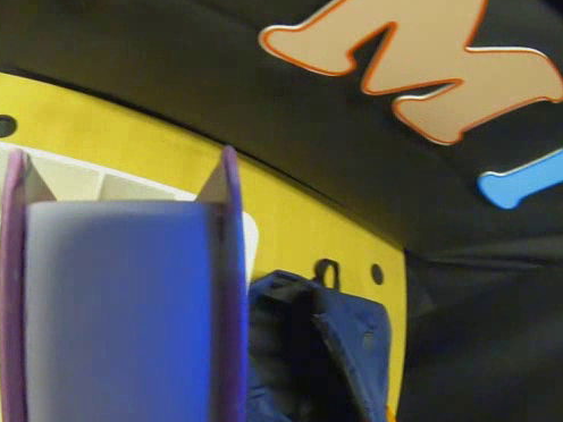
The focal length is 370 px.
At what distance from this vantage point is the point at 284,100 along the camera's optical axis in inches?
19.33

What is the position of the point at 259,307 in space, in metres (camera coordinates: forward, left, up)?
(0.548, 0.031, -0.169)

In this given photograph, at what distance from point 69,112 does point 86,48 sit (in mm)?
156

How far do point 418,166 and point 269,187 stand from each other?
288 mm

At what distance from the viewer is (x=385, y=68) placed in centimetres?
39.4

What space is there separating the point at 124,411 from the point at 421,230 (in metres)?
0.849

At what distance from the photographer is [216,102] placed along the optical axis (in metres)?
0.518

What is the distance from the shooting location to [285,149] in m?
0.620

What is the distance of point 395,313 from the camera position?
832mm

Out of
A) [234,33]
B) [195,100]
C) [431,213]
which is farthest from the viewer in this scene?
[431,213]

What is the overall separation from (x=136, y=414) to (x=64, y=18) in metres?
0.476

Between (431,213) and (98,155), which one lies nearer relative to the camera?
(98,155)

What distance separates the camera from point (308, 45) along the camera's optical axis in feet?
1.252

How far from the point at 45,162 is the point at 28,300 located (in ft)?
0.973

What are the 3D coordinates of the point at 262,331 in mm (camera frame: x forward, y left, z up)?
(536, 22, -208)

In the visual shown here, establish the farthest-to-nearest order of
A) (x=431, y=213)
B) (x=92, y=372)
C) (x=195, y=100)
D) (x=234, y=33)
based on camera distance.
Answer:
(x=431, y=213) → (x=195, y=100) → (x=234, y=33) → (x=92, y=372)

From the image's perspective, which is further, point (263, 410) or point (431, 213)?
point (431, 213)

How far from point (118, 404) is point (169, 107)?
1.803 ft

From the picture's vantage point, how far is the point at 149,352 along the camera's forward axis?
0.207 feet

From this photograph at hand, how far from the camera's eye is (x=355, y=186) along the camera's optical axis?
0.696 metres

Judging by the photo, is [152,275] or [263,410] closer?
[152,275]

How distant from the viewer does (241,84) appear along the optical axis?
46.8 centimetres

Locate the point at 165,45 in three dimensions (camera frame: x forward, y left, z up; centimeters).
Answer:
(40.2, 11.7, 24.0)
